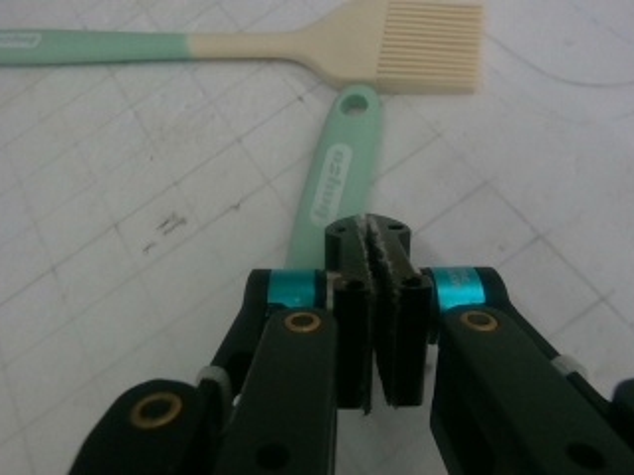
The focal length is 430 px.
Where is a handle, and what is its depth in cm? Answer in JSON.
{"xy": [335, 192], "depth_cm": 12.1}
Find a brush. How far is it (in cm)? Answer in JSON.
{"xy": [397, 44], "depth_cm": 12.8}
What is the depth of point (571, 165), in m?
0.112
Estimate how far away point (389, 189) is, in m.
0.120
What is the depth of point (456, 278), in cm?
7.9
